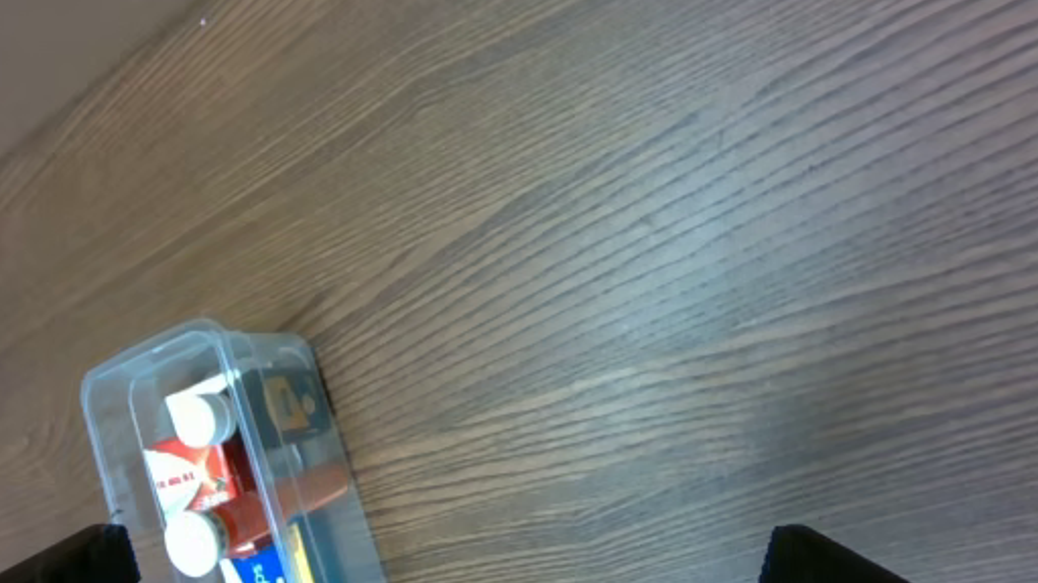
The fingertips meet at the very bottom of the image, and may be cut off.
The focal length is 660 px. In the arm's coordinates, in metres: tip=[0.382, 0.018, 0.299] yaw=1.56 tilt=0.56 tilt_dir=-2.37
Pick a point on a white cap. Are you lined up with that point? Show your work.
White cap: at (193, 537)
Going straight down, the gripper lands at: (660, 363)
Offset right in the picture ≈ -0.283 m
Offset up in the picture ≈ -0.124 m
Picture right, in the arm's axes = (cos(yaw), sin(yaw)) = (cos(1.56), sin(1.56)) = (0.011, 1.000)
Picture up, in the arm's axes = (-sin(yaw), cos(yaw)) = (-1.000, 0.011)
Move = offset right * picture right + offset up * picture up = -0.283 * (0.011, 1.000) + (-0.124) * (-1.000, 0.011) = (0.121, -0.284) m
Goal = tip + move = (0.382, 0.018) + (0.121, -0.284) = (0.503, -0.266) m
Length of the move = sqrt(0.121^2 + (-0.284)^2) = 0.309 m
Lined up (within 0.02 m)? 0.309 >= 0.02, so no
